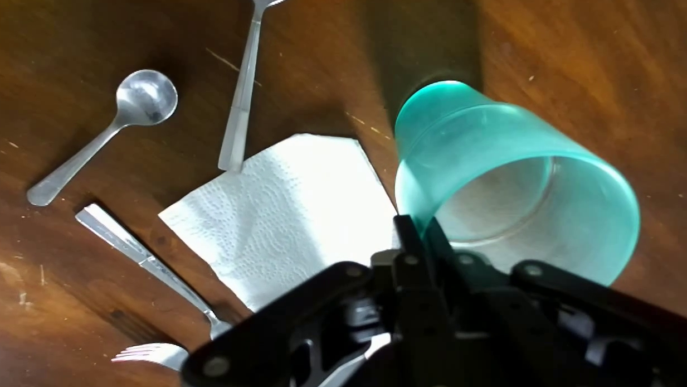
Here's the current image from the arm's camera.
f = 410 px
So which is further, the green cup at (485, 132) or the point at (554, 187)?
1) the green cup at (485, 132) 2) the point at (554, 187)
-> 2
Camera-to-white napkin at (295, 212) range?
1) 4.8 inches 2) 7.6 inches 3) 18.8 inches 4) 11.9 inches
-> 4
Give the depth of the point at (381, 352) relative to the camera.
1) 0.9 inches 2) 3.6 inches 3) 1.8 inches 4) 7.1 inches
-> 2
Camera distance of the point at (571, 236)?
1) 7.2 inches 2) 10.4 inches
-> 1
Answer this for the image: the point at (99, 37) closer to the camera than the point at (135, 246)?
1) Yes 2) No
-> 1
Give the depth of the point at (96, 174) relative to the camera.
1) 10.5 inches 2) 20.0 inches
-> 1
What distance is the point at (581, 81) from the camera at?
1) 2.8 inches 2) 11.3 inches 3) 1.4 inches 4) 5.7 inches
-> 2
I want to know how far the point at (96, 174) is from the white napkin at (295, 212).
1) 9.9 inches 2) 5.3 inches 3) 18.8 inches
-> 2
